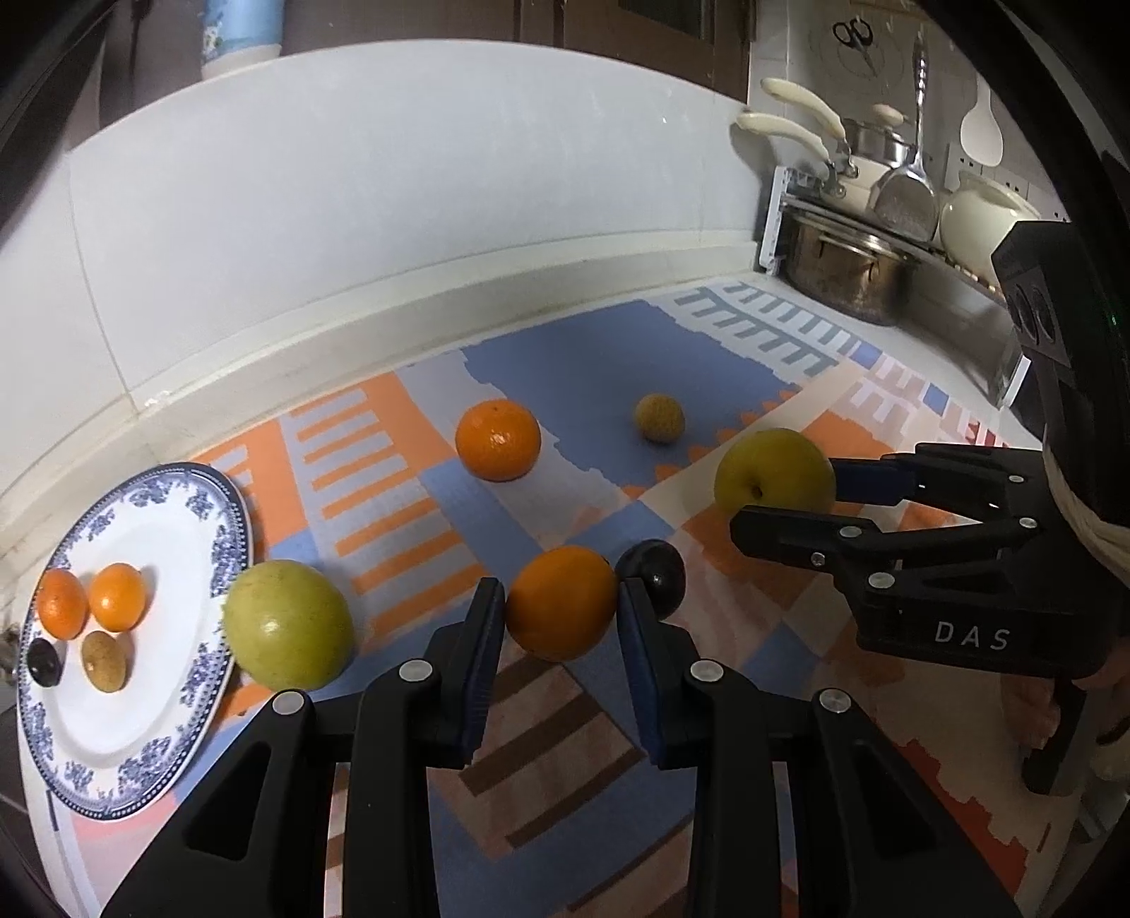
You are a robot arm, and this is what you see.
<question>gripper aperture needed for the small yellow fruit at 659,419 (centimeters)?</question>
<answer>2.8 centimeters</answer>
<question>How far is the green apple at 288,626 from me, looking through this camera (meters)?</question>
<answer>Somewhere near 0.112 meters.</answer>
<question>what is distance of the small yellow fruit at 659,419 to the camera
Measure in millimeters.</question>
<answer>Estimated at 221 millimeters.</answer>
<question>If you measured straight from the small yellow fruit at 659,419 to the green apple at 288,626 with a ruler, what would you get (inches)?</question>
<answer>Looks like 7.6 inches.</answer>
